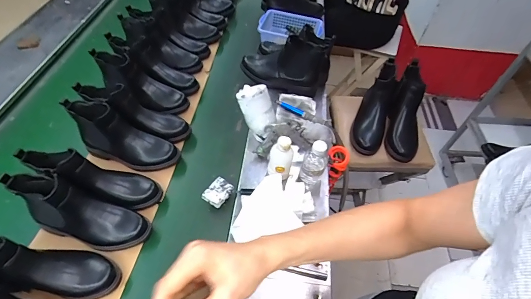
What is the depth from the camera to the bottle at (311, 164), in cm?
71.4
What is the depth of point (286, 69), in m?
0.863
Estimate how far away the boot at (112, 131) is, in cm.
76.6
